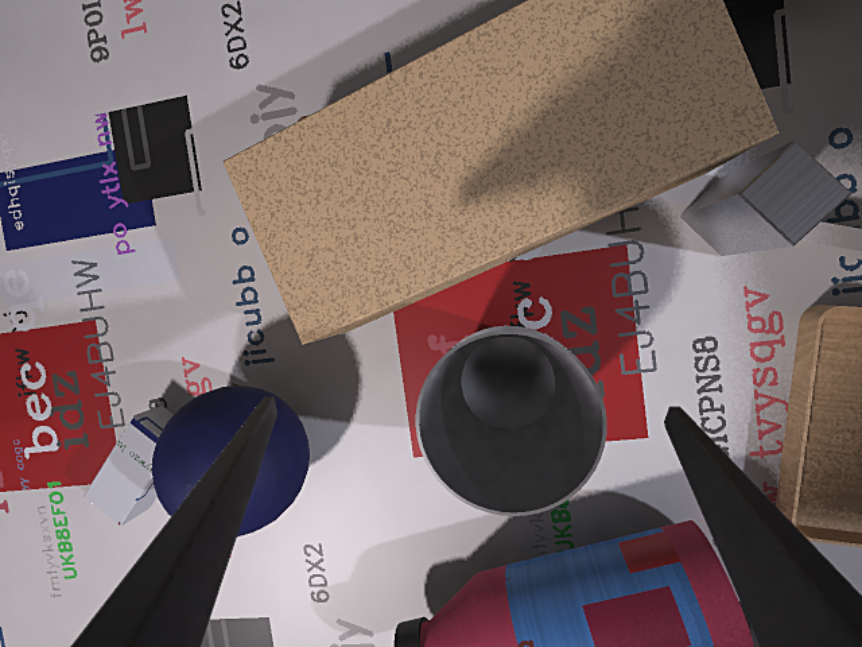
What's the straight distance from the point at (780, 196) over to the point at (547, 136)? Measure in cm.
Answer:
8.8
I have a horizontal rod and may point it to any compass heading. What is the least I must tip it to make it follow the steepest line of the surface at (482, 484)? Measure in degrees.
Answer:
88
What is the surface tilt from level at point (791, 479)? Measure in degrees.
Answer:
88
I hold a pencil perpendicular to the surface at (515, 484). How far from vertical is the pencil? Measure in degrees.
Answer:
87
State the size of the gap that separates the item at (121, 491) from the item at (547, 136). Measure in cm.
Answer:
11.3
